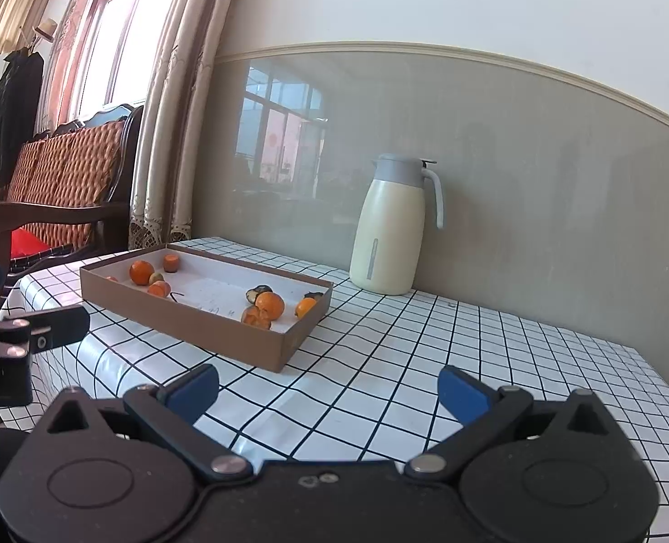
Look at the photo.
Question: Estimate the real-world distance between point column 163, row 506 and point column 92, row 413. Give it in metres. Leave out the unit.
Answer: 0.039

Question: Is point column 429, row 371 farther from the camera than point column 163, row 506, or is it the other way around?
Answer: point column 429, row 371

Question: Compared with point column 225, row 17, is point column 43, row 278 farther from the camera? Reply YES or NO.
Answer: NO

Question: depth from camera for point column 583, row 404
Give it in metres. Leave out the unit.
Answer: 0.070

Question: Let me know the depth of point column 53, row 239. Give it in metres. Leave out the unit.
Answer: 0.977

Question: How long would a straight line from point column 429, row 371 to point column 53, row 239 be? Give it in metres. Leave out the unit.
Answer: 1.371

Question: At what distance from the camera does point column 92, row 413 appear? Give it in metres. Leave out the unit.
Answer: 0.062

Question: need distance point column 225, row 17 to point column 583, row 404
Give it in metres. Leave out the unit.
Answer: 1.207

